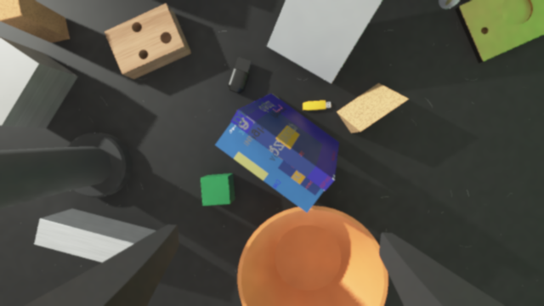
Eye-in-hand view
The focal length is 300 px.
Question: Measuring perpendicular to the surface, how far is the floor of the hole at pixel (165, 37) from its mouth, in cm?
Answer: 1

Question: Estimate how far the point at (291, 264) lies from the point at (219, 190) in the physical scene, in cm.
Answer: 15

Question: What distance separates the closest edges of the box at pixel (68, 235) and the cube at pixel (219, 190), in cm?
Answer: 8

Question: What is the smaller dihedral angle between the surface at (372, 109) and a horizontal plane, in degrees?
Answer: 56

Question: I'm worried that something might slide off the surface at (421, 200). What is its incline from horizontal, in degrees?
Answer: 0

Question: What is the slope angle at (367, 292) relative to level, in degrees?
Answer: 63

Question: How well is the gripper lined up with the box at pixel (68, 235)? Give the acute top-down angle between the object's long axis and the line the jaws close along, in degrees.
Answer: 12

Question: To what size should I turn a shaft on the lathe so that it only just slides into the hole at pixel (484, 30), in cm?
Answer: 1

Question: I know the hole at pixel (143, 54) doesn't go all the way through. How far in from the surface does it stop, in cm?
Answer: 2

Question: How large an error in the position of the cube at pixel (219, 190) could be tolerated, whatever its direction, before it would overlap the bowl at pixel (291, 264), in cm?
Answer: 5

